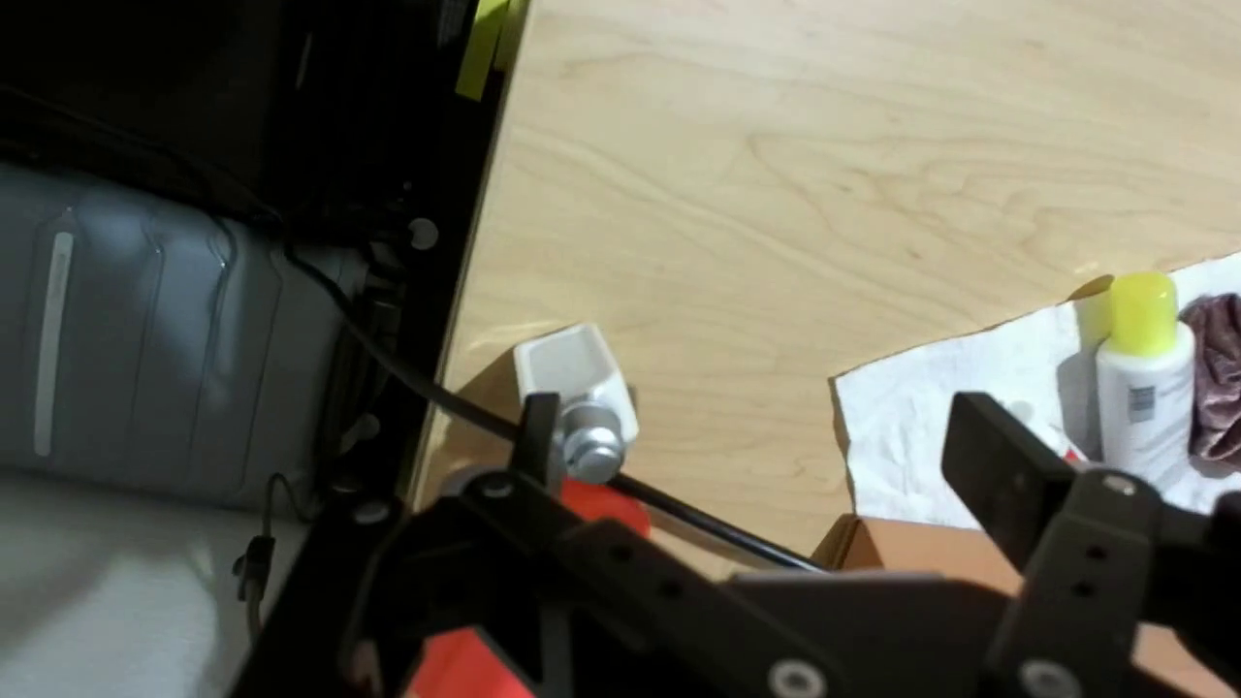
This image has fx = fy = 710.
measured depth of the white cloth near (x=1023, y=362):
12 inches
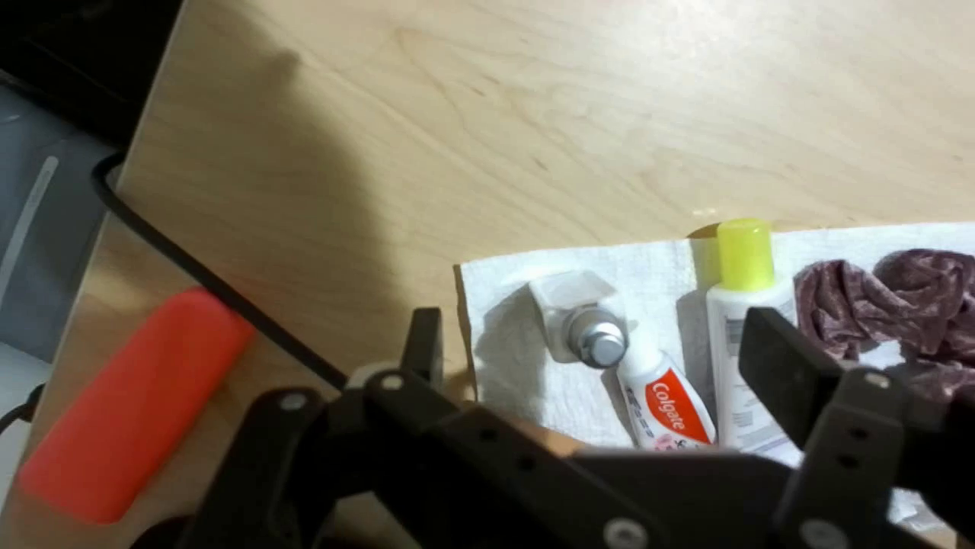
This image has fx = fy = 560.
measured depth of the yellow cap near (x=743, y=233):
10 inches
